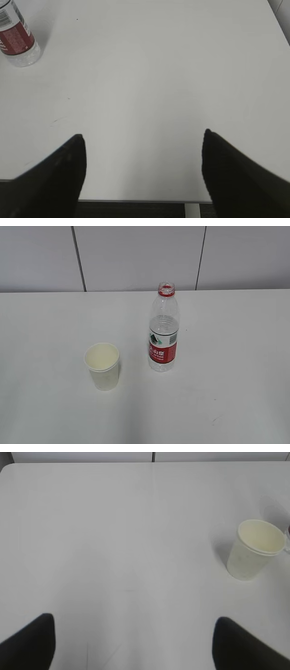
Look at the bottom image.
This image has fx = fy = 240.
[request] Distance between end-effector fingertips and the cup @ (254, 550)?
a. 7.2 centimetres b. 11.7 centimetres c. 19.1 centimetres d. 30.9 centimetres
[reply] d.
